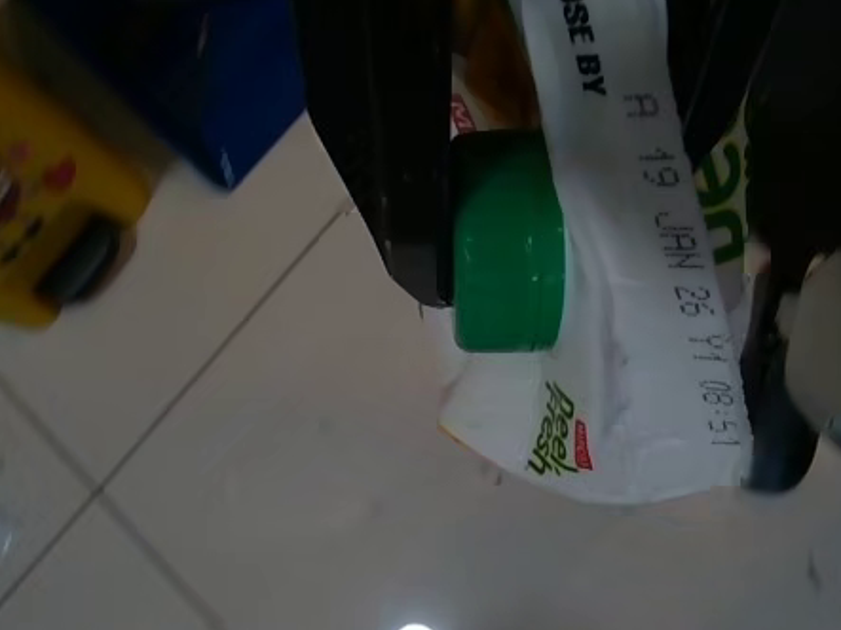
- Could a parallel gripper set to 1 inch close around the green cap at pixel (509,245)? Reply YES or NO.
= YES.
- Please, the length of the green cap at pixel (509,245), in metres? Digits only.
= 0.024
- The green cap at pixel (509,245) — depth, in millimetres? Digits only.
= 80
